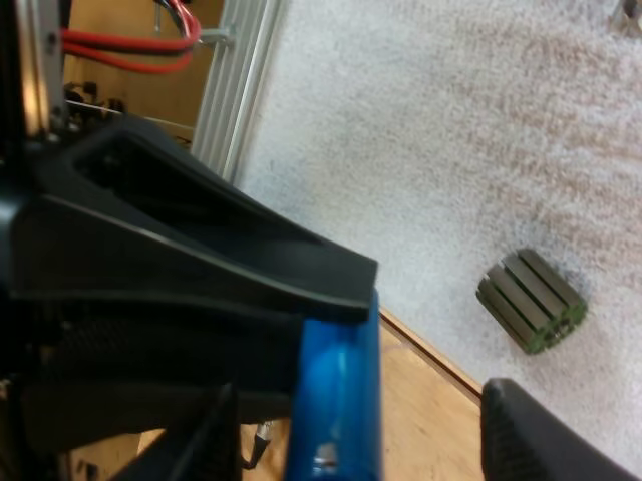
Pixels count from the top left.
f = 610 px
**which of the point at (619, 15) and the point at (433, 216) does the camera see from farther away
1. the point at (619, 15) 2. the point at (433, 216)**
2.

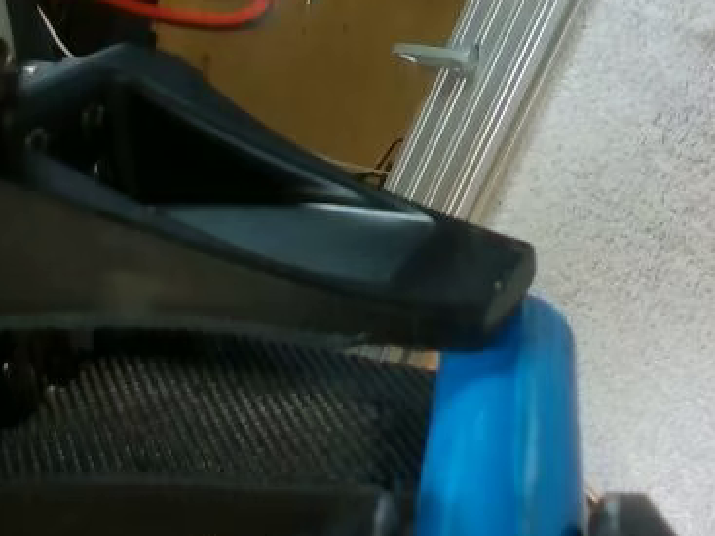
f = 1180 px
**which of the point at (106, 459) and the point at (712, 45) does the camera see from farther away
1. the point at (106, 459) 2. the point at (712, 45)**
2.

